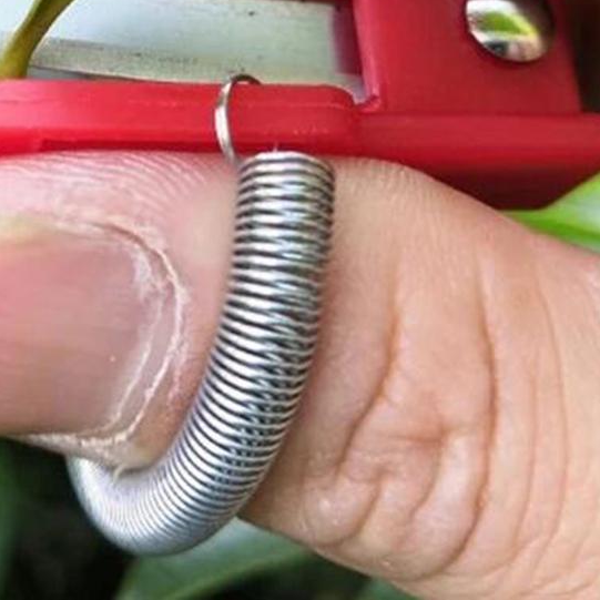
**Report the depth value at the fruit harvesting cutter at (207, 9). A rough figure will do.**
0.18 m.

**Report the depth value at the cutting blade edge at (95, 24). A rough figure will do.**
0.18 m.

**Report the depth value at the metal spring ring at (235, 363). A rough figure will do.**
0.16 m.

